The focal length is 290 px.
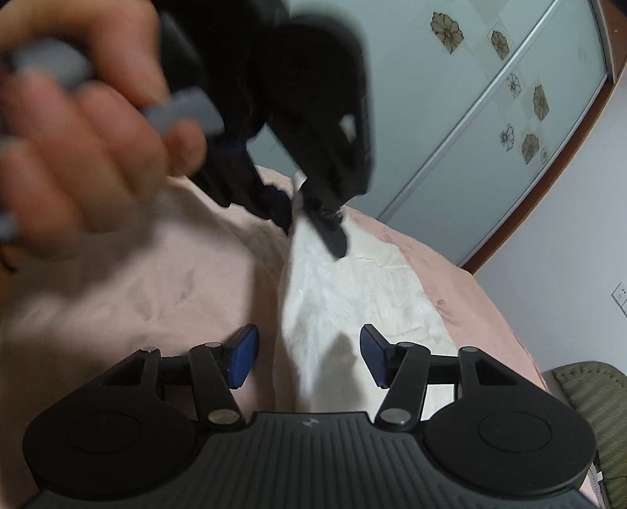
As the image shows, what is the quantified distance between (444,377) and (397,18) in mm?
859

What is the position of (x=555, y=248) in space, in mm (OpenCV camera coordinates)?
(1302, -74, 1172)

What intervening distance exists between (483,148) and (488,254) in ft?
2.325

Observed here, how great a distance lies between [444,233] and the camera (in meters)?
1.309

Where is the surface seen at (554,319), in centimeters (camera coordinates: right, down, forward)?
(122.8, 29.1, 109.7)

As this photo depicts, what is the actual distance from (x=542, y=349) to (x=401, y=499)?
63.98 inches

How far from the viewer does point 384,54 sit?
2.072 feet

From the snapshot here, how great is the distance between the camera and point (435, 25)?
1.916ft

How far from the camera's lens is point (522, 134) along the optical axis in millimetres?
1001

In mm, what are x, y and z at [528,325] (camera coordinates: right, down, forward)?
(1131, 329, 1209)

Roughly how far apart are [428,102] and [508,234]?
1.030m

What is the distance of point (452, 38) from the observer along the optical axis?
2.043 feet

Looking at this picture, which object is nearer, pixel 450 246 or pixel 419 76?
pixel 419 76

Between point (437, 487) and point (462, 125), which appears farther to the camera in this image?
point (462, 125)

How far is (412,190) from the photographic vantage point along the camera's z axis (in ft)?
3.394

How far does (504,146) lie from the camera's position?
102.1 cm

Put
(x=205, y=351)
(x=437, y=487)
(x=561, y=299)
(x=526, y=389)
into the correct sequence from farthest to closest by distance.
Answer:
1. (x=561, y=299)
2. (x=205, y=351)
3. (x=526, y=389)
4. (x=437, y=487)

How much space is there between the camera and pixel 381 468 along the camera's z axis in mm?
42

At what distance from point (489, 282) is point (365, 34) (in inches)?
56.21

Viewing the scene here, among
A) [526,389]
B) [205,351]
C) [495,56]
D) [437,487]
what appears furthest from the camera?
[495,56]

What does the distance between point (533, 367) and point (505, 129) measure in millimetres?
987

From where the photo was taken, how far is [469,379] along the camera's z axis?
6.9 cm

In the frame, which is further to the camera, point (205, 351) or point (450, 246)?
point (450, 246)
